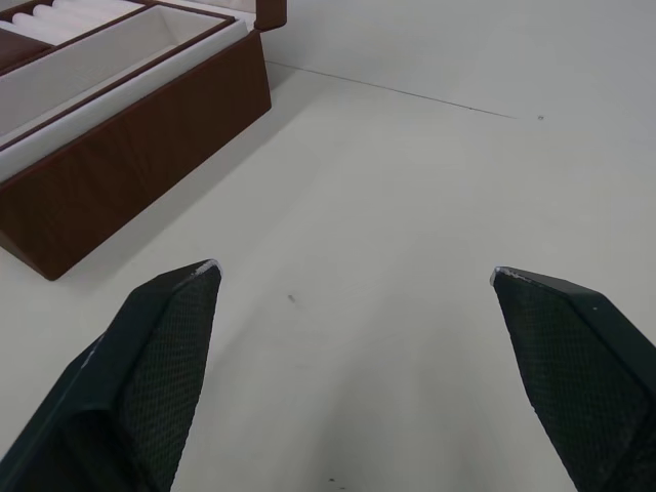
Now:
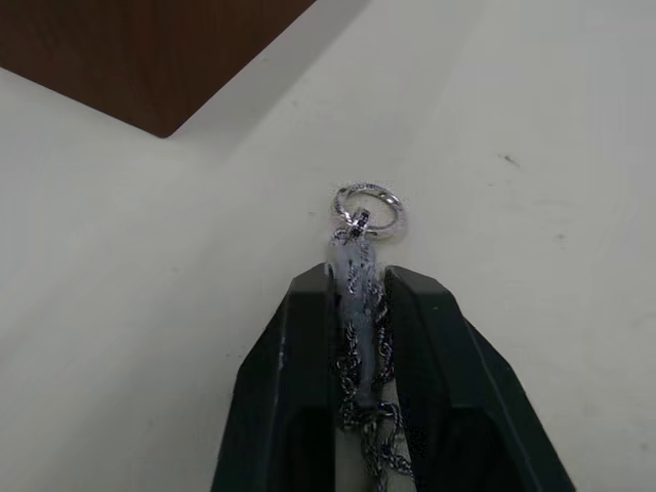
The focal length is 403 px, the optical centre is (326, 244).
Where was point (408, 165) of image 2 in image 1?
hidden
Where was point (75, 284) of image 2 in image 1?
out of view
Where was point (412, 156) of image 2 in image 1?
hidden
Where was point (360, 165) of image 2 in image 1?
hidden
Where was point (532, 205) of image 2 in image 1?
[276, 359]
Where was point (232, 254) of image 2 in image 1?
[47, 389]
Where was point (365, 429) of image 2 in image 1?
out of view
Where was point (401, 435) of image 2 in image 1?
out of view
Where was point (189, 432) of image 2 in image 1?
out of view
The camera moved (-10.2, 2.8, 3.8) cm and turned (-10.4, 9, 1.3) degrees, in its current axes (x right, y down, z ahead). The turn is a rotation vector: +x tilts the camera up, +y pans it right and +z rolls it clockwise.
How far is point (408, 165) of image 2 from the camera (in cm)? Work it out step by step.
Match in image 1: hidden, so can't triangulate
Depth by eye ≈ 11.9 cm
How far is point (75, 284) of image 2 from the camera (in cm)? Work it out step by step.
Match in image 1: out of view, so can't triangulate
Depth by eye ≈ 9.3 cm
